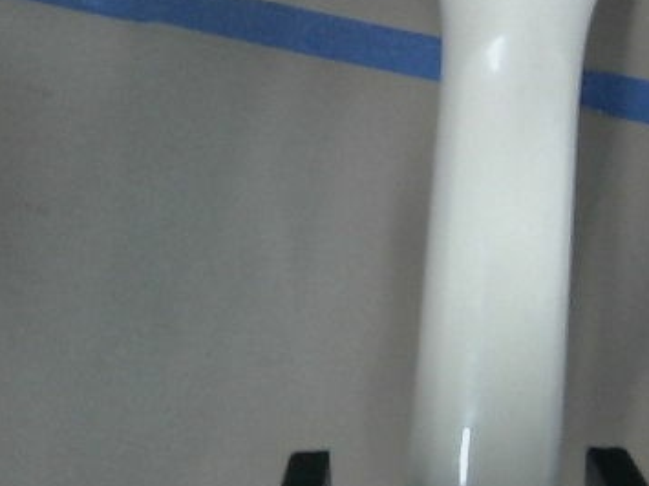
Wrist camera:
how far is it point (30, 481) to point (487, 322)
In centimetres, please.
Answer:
roughly 13.9 cm
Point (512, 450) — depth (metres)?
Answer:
It's about 0.132 m away.
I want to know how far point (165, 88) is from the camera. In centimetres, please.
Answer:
About 19.6 cm.
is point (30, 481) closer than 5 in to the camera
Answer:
no
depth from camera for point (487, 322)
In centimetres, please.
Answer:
Its depth is about 13.1 cm.
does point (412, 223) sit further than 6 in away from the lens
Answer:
yes
